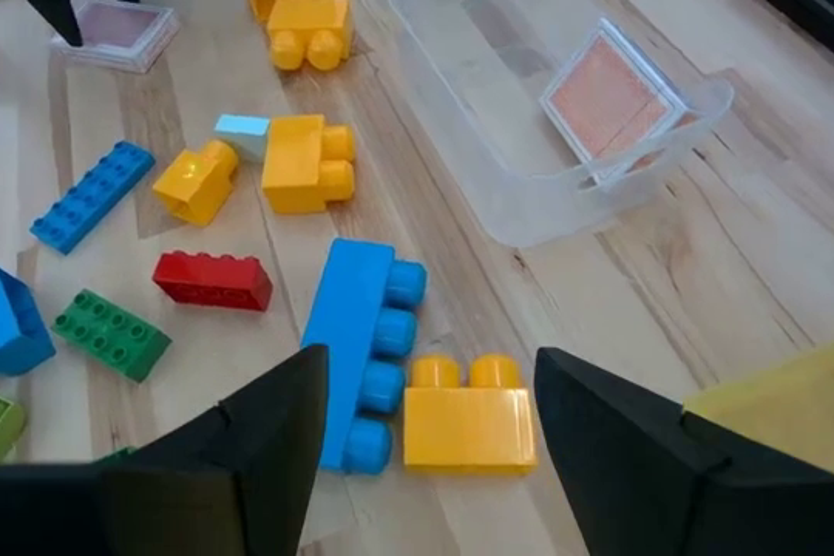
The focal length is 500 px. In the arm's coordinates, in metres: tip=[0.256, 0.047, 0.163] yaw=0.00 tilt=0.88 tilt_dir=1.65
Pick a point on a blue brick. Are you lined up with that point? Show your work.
Blue brick: pixel (362, 348)
Spot straight below the gripper: (439, 481)
Gap right in the picture ≈ -0.038 m
Gap up in the picture ≈ 0.065 m
Picture right, in the arm's axes = (cos(yaw), sin(yaw)) = (cos(0.00), sin(0.00)) = (1.000, 0.000)
Picture up, in the arm's axes = (-sin(yaw), cos(yaw)) = (0.000, 1.000)
Move = gap right × picture right + gap up × picture up = -0.038 × (1.000, 0.000) + 0.065 × (0.000, 1.000) = (-0.038, 0.065) m
New position = tip + move = (0.256, 0.047) + (-0.038, 0.065) = (0.218, 0.112) m
Distance to move = √((-0.038)² + 0.065²) = 0.075 m
Lined up (within 0.02 m)? 0.075 ≥ 0.02, so no
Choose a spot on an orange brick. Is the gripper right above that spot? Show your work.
Orange brick: pixel (468, 428)
Spot straight below the gripper: (439, 481)
Gap right in the picture ≈ 0.016 m
Gap up in the picture ≈ 0.021 m
Picture right, in the arm's axes = (cos(yaw), sin(yaw)) = (cos(0.00), sin(0.00)) = (1.000, 0.000)
Picture up, in the arm's axes = (-sin(yaw), cos(yaw)) = (0.000, 1.000)
Move = gap right × picture right + gap up × picture up = 0.016 × (1.000, 0.000) + 0.021 × (0.000, 1.000) = (0.016, 0.021) m
New position = tip + move = (0.256, 0.047) + (0.016, 0.021) = (0.272, 0.068) m
Distance to move = √(0.016² + 0.021²) = 0.026 m
Lined up (within 0.02 m)? 0.026 ≥ 0.02, so no
